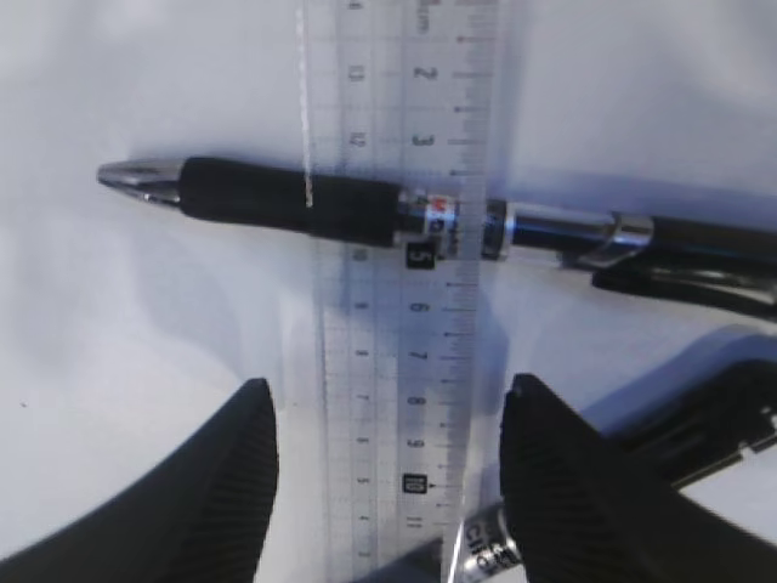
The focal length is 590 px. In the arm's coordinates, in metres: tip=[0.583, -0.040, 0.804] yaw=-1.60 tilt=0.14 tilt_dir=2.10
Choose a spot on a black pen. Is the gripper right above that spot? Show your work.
Black pen: at (662, 258)
Where the gripper would land: (385, 386)
Error right in the image ≈ 0.048 m
Error up in the image ≈ 0.033 m
Image right, in the arm's axes = (cos(yaw), sin(yaw)) = (cos(-1.60), sin(-1.60)) = (-0.029, -1.000)
Image up, in the arm's axes = (-sin(yaw), cos(yaw)) = (1.000, -0.029)
Move = error right × image right + error up × image up = 0.048 × (-0.029, -1.000) + 0.033 × (1.000, -0.029) = (0.032, -0.049) m
New position = tip + move = (0.583, -0.040) + (0.032, -0.049) = (0.615, -0.089) m
Distance to move = √(0.032² + (-0.049)²) = 0.059 m
Lined up (within 0.02 m)? 0.059 ≥ 0.02, so no
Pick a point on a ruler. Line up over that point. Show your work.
Ruler: at (397, 72)
Where the gripper would land: (385, 386)
Error right in the image ≈ 0.001 m
Error up in the image ≈ 0.061 m
Image right, in the arm's axes = (cos(yaw), sin(yaw)) = (cos(-1.60), sin(-1.60)) = (-0.029, -1.000)
Image up, in the arm's axes = (-sin(yaw), cos(yaw)) = (1.000, -0.029)
Move = error right × image right + error up × image up = 0.001 × (-0.029, -1.000) + 0.061 × (1.000, -0.029) = (0.061, -0.003) m
New position = tip + move = (0.583, -0.040) + (0.061, -0.003) = (0.644, -0.043) m
Distance to move = √(0.061² + (-0.003)²) = 0.061 m
Lined up before moving (within 0.02 m)? 0.061 ≥ 0.02, so no
